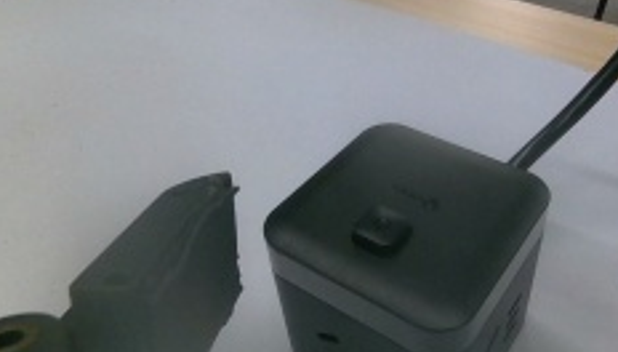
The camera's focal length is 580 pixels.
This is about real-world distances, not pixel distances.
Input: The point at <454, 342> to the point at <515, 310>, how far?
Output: approx. 1.7 inches
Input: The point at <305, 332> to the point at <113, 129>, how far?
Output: approx. 6.9 inches
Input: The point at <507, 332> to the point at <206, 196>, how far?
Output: approx. 4.2 inches
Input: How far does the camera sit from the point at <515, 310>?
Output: approx. 6.3 inches
